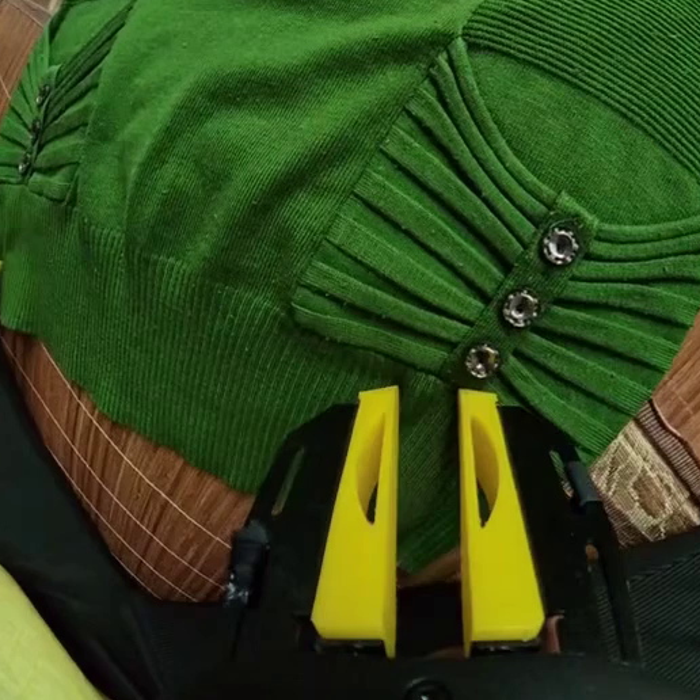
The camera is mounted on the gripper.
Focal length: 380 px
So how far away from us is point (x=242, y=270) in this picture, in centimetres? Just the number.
18.6
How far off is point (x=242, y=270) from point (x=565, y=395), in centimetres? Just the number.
16.4
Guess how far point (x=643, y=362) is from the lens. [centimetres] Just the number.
13.6
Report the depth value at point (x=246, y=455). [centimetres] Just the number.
21.5
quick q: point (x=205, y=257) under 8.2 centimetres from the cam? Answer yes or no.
no
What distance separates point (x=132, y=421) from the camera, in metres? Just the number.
0.235
